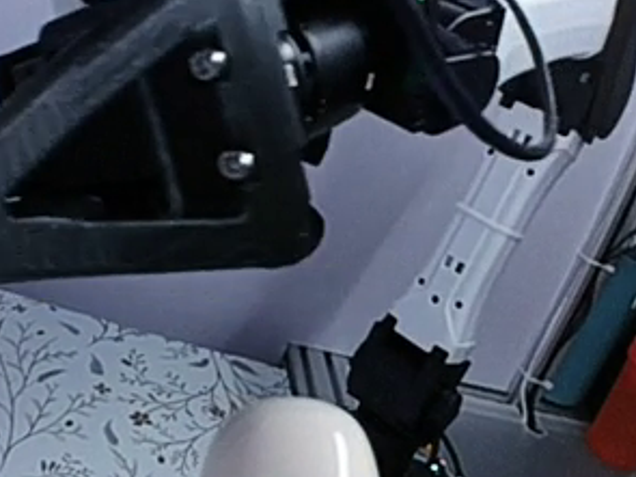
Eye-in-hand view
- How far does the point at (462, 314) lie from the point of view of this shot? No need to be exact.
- 53 cm.
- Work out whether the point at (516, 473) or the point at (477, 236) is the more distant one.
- The point at (516, 473).
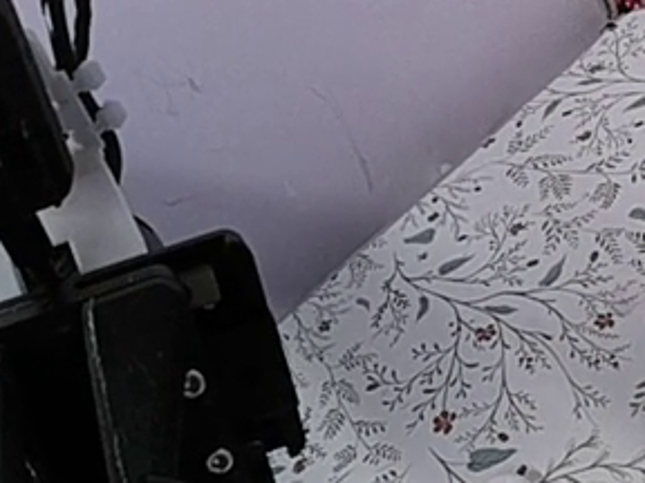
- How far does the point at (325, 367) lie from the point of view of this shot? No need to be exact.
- 61 cm.
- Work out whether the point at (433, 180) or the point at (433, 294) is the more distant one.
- The point at (433, 180).
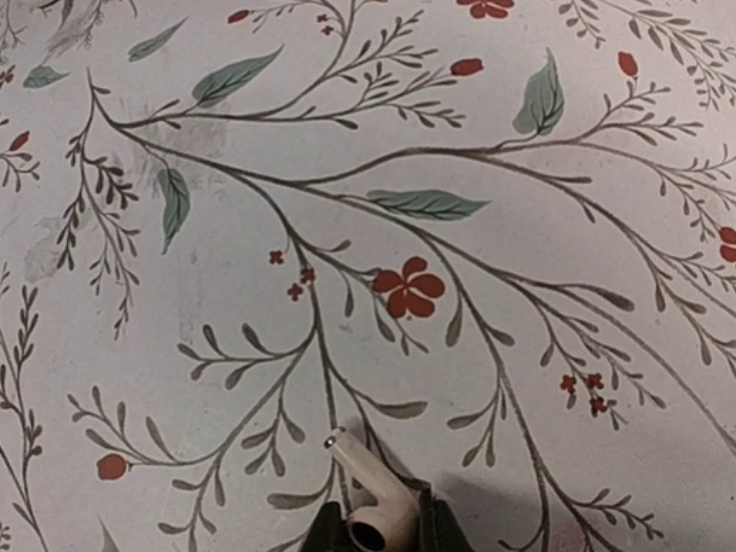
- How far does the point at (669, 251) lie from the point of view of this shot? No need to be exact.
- 10 cm.
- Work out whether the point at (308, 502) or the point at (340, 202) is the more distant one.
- The point at (340, 202).
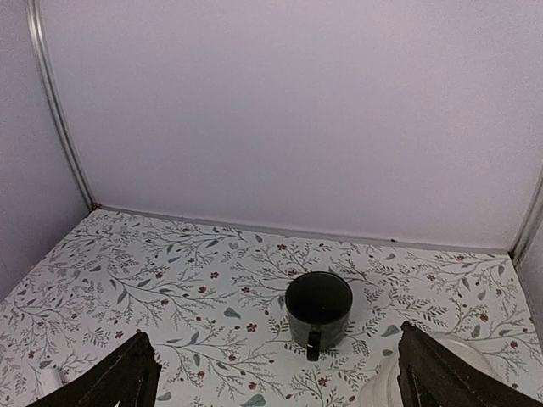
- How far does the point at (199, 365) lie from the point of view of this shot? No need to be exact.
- 37 cm.
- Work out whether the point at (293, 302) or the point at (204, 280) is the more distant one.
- The point at (204, 280).
